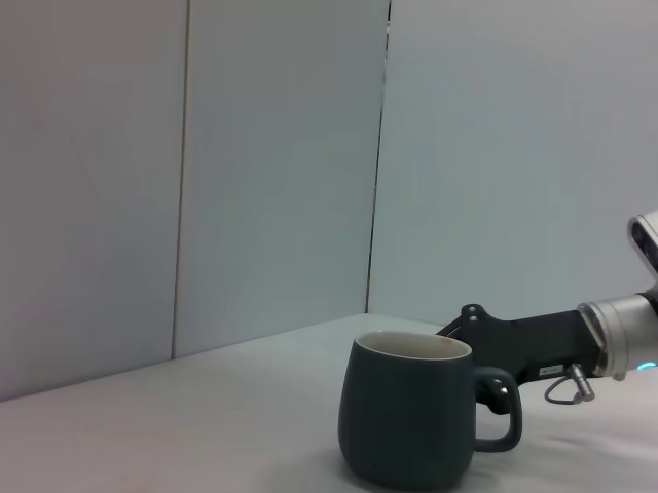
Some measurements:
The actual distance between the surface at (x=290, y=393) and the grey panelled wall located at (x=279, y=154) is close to 0.31 m.
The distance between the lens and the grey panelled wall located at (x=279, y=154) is 0.76 m.
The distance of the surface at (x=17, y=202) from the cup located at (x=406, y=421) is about 0.35 m.
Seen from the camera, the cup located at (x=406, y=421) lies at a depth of 0.40 m.
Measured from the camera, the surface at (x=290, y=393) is 0.58 m away.
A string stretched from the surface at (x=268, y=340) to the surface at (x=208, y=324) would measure 0.10 m.
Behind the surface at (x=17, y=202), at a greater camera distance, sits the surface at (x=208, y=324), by 0.20 m.
